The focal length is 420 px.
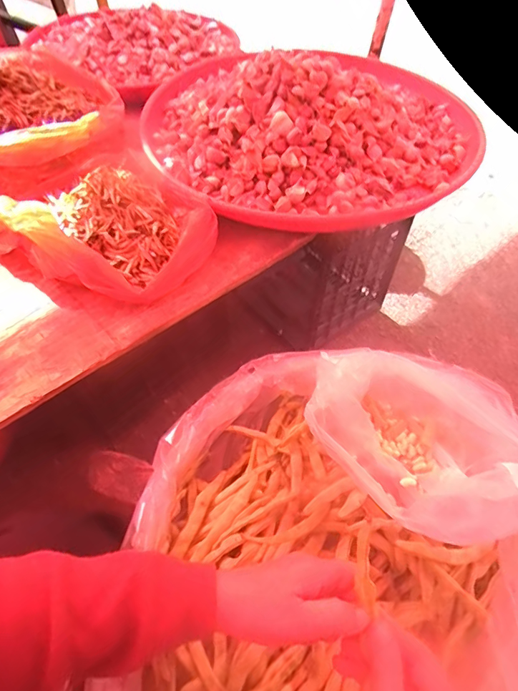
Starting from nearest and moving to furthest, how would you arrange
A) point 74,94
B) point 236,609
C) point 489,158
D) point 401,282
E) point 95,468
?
point 236,609
point 95,468
point 74,94
point 401,282
point 489,158

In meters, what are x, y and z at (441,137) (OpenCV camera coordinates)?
(0.347, -0.396, 0.807)

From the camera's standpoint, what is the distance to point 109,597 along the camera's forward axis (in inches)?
11.96

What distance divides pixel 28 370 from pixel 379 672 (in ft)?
1.545

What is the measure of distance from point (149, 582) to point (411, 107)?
0.933 m

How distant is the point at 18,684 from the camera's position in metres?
0.288

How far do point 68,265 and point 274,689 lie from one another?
0.541 m

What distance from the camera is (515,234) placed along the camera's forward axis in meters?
1.416

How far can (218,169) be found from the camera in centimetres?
71.5

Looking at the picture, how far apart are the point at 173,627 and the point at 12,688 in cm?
11.1

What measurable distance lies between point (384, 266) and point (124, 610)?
0.929 metres

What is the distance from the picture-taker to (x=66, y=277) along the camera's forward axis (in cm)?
58.6

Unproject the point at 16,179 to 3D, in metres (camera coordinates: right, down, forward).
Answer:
(-0.366, -0.250, 0.639)

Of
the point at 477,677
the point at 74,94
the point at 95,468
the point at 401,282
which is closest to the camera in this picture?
the point at 477,677

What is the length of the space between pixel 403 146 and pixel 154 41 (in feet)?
2.126

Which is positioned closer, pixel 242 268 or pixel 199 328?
pixel 242 268

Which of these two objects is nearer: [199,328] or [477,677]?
[477,677]

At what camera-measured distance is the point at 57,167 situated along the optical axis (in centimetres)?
65.8

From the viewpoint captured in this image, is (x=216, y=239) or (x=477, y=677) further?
(x=216, y=239)

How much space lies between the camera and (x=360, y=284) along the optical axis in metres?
1.024

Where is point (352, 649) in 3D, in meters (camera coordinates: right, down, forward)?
(0.071, 0.231, 0.322)

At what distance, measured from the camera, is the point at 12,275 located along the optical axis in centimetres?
61.7

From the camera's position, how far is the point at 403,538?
0.463m
